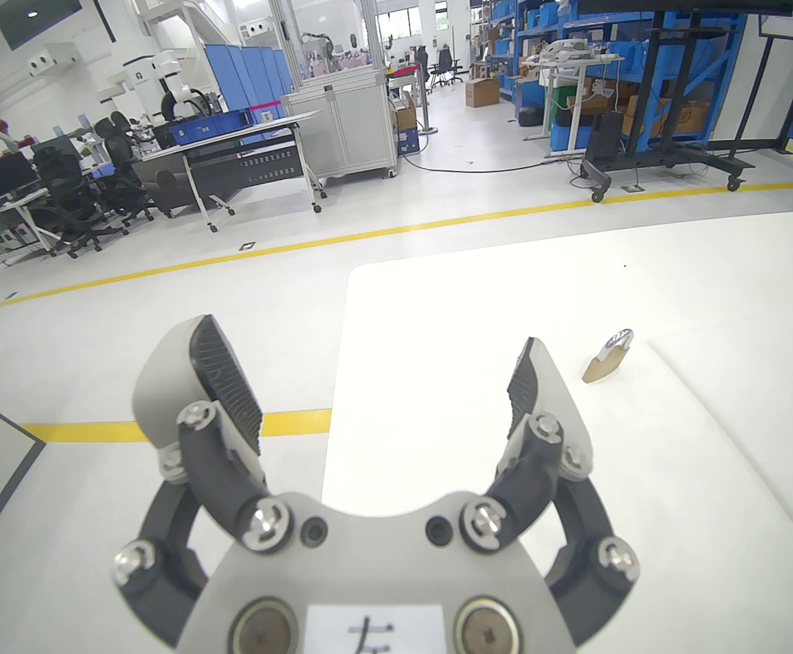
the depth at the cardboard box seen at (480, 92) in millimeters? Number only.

4740

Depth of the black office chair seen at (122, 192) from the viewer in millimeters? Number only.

3223

